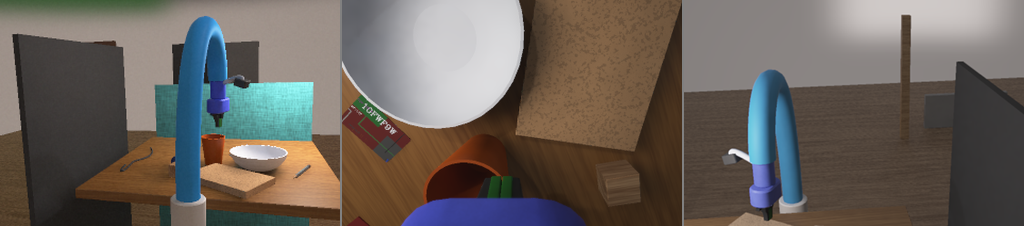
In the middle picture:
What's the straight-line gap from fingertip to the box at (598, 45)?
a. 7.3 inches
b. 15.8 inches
a

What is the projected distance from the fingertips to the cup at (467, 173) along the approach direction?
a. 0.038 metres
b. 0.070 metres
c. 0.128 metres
c

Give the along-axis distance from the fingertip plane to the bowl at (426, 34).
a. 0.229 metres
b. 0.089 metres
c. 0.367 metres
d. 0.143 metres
d

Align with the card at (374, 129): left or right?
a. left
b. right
a

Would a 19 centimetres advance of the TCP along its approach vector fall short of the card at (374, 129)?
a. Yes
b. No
b

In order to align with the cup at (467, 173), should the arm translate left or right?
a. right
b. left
b

